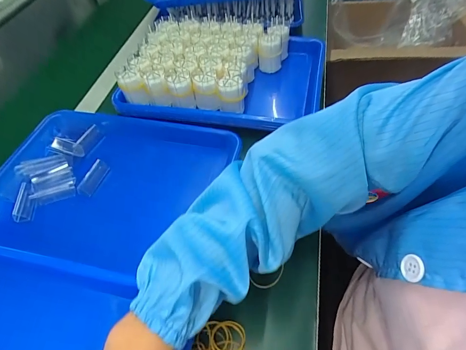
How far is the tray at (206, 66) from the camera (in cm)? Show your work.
Endpoints: (116, 76), (320, 97)
Actual span ≈ 35.0 cm
Span in pixels = √((320 - 116)² + (97 - 76)²) = 205 px
Focal length ≈ 310 px
Depth = focal length · actual span / span in pixels = 310 · 35.0 / 205 = 52.9 cm
